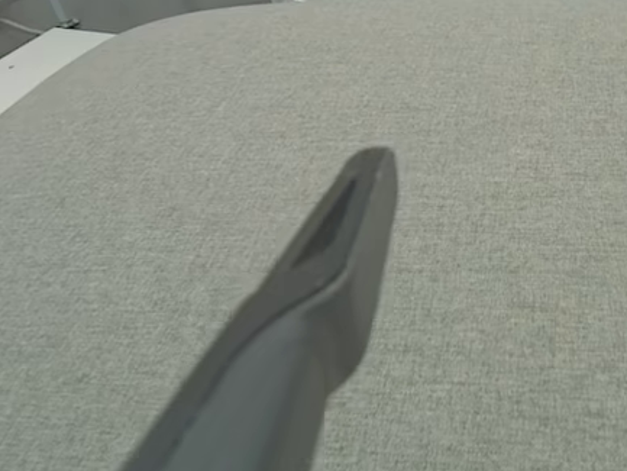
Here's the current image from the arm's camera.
The surface at (597, 319) or the surface at (572, 44), which one's closer?
The surface at (597, 319).
How far is the surface at (135, 67) away from the surface at (440, 383)? (Unit: cm)
30.6 cm.
Next, the distance between the surface at (572, 44) and the surface at (606, 257). (Unit: cm)
16.6 cm.
Give the depth of the surface at (587, 41) relative to the camera. (Unit: cm)
36.0 cm.
What's the distance from my viewpoint to the surface at (440, 383)? (Unit: cm)
22.9 cm.
How far apart are the surface at (597, 319) and the surface at (626, 422) in real space, point to point? (Unit: cm)
3.7 cm.
Find the depth of the surface at (606, 257). (Unit: cm)
24.3 cm.
Find the distance between the surface at (135, 67) and the camera. (Unit: cm)
45.4 cm.
